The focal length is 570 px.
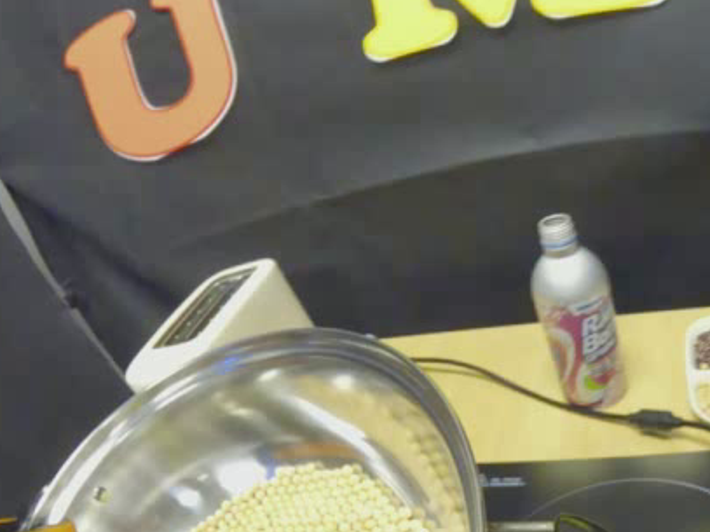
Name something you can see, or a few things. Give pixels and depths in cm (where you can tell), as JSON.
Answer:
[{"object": "pink-labelled metal bottle", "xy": [580, 334], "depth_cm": 44.2}, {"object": "black power cord", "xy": [532, 393]}]

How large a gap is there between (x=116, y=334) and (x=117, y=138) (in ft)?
1.373

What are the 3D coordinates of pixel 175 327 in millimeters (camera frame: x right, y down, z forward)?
(-219, 71, 651)

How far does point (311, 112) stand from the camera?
2.427 ft

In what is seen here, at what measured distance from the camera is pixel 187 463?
13.08 inches

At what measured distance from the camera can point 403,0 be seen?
2.090ft

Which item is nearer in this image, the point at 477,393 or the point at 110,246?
the point at 477,393

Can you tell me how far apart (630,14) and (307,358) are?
564mm

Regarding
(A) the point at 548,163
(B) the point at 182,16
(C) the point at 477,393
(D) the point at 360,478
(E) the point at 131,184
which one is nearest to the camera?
(D) the point at 360,478

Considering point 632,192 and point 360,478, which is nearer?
point 360,478

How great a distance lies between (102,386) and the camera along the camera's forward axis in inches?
39.84

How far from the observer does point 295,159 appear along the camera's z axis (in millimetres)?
776

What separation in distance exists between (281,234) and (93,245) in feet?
1.284

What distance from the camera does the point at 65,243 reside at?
965 millimetres

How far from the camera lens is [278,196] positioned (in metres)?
0.809

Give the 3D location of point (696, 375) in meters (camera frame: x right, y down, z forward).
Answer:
(0.310, 0.108, 0.436)

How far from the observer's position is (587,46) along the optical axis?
0.576 m

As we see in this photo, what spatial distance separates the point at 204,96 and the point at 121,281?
402mm
